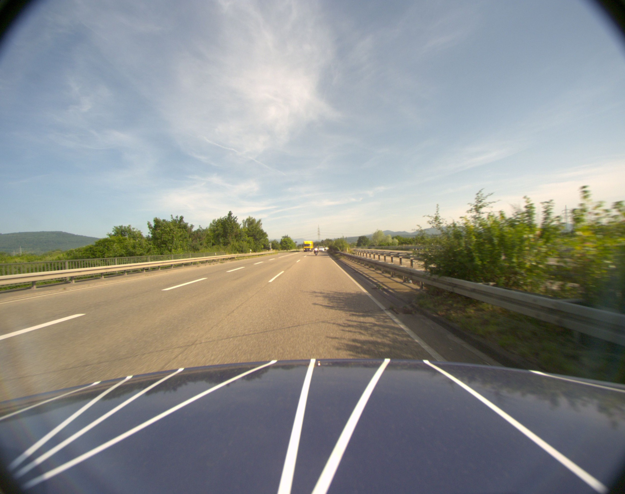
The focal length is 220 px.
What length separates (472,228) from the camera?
4897 millimetres

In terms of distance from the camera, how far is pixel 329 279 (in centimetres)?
1074

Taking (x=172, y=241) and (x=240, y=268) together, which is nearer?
(x=240, y=268)

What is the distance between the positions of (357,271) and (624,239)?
33.1ft

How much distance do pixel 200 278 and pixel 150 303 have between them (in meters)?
5.36

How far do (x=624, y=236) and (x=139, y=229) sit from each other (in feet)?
210

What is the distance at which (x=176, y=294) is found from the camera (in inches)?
320

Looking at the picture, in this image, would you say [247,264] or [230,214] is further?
[230,214]

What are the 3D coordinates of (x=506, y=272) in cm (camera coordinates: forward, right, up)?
(364, 320, -39)

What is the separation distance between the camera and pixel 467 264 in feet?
13.9

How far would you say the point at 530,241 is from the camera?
3468mm

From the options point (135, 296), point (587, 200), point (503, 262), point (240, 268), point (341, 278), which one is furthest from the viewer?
point (240, 268)

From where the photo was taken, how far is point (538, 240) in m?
3.38

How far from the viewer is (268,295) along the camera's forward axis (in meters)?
7.62

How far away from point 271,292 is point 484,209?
22.0ft

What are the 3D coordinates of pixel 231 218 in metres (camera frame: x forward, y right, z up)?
(44.13, -16.58, 6.12)

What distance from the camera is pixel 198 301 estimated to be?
6969mm

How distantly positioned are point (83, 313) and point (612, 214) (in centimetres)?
1053

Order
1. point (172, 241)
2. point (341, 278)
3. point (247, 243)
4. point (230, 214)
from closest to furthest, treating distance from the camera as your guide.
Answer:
1. point (341, 278)
2. point (172, 241)
3. point (247, 243)
4. point (230, 214)

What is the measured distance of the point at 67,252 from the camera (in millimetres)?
54079

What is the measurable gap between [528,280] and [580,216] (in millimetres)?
1608

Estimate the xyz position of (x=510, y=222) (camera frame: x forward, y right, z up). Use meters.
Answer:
(3.98, 3.57, 0.49)

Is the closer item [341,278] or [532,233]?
[532,233]
